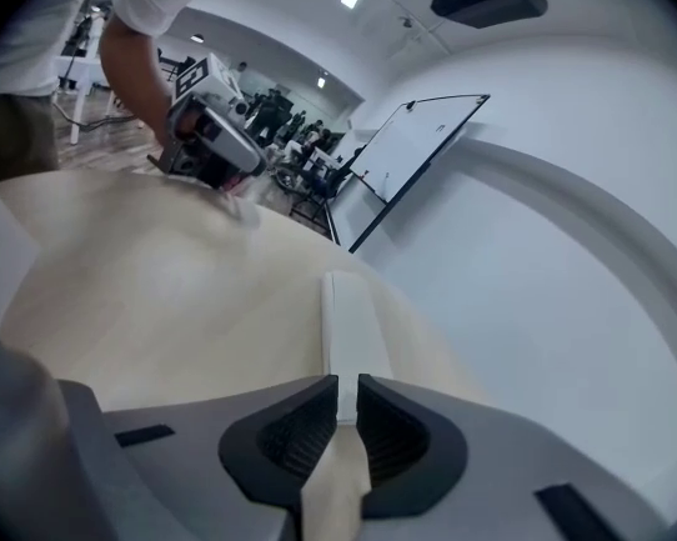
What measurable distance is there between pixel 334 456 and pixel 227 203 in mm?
300

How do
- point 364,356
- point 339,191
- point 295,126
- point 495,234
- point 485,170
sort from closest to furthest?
point 364,356
point 495,234
point 485,170
point 339,191
point 295,126

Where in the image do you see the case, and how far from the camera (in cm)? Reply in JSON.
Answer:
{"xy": [350, 325], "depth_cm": 17.7}

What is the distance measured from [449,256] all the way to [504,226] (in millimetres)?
315

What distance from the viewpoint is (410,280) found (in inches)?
42.43

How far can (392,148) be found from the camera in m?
1.300

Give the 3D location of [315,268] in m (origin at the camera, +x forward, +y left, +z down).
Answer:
(0.254, 0.031, -0.004)

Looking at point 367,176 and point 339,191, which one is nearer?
point 367,176

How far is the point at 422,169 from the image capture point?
2.997 ft

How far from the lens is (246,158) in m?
0.192

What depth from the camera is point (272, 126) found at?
2.632m

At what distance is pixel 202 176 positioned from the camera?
9.15 inches

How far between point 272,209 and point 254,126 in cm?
177.9

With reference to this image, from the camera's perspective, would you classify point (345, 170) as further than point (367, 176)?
Yes

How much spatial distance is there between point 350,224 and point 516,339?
1798 mm

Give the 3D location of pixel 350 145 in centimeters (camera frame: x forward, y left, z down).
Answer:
(349.6, -21.9, -254.8)

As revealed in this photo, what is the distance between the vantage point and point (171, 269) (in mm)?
125

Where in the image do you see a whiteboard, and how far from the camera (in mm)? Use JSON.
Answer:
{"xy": [417, 143], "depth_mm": 1037}

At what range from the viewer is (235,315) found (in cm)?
13.6
